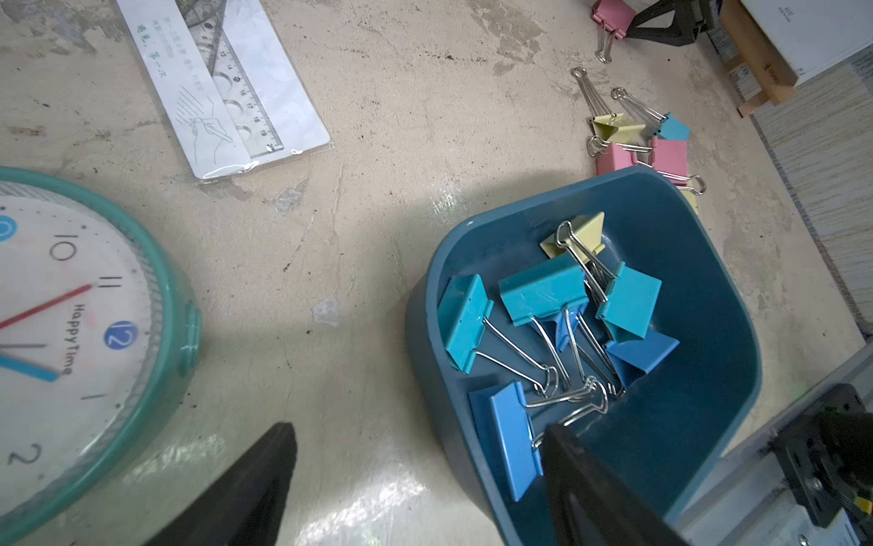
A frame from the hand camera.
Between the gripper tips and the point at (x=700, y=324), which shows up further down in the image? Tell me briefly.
The gripper tips are further down in the image.
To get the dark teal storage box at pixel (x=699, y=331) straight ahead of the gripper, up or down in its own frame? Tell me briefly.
The gripper should go down.
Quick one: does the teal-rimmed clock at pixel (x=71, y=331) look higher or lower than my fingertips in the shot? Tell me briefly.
The teal-rimmed clock at pixel (x=71, y=331) is higher in the shot.
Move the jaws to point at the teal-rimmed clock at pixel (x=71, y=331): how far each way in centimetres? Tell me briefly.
Move 12.4cm left and 2.2cm up.
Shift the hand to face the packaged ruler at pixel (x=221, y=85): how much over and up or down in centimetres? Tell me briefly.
I'd say 11.9cm left and 9.6cm up.
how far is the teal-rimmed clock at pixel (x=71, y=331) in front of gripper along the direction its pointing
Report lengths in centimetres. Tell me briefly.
Roughly 2.3cm.
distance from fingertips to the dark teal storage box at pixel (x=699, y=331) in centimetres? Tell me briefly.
About 26.4cm.
